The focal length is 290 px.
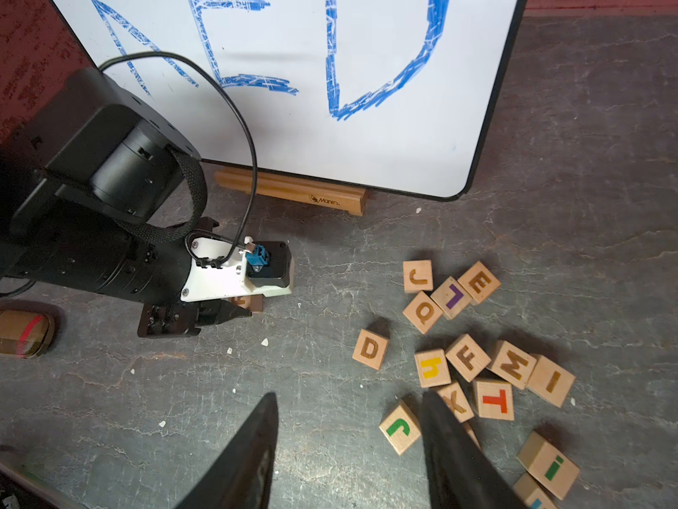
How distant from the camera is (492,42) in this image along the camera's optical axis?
0.18 meters

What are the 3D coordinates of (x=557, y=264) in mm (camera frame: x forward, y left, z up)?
(297, -232, -10)

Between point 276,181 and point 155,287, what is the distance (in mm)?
164

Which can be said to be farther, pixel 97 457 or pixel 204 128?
pixel 97 457

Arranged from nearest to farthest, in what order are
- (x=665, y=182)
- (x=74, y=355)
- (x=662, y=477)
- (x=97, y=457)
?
(x=662, y=477) → (x=665, y=182) → (x=97, y=457) → (x=74, y=355)

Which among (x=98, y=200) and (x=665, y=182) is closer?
(x=98, y=200)

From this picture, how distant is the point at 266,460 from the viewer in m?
0.09

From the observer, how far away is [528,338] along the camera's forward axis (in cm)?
28.8

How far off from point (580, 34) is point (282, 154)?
39.9 centimetres

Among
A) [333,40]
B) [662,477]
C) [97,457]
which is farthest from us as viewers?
[97,457]

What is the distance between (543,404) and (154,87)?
50.6cm

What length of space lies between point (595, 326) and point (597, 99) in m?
0.24

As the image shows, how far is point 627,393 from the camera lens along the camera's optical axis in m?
0.26

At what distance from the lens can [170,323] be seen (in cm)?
25.0

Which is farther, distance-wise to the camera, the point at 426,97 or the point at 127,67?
the point at 127,67

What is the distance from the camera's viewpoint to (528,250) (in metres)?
0.31

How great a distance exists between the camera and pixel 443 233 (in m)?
0.33

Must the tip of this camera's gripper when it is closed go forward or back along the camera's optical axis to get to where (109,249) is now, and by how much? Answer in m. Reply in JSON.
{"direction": "forward", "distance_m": 0.105}

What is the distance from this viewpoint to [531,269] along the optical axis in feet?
0.99

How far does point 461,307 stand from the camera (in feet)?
0.93

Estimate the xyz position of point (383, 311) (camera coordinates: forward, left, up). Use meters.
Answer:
(0.329, -0.052, -0.061)

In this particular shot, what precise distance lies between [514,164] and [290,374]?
0.35 metres

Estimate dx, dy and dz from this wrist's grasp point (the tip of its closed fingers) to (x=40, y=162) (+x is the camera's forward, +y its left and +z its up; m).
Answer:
(0.062, 0.166, 0.096)

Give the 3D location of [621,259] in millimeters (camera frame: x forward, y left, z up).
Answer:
(283, -289, -5)

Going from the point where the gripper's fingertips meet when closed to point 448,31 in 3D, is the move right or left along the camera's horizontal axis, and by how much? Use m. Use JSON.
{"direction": "right", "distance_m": 0.071}

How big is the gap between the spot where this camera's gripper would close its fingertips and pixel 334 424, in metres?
0.25

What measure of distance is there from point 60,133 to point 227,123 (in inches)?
6.91
